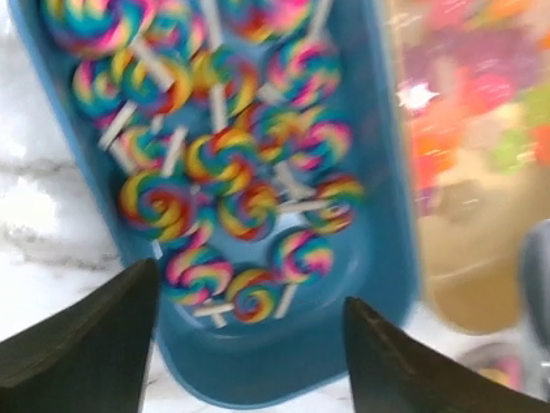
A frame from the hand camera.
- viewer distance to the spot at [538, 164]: 24.0 centimeters.
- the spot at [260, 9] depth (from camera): 17.9 centimeters.
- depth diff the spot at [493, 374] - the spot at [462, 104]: -12.8 centimeters.
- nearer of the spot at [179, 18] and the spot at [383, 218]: The spot at [179, 18].
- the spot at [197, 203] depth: 19.7 centimeters.
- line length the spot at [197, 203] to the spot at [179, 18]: 6.6 centimeters.
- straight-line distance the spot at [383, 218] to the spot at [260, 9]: 9.2 centimeters.
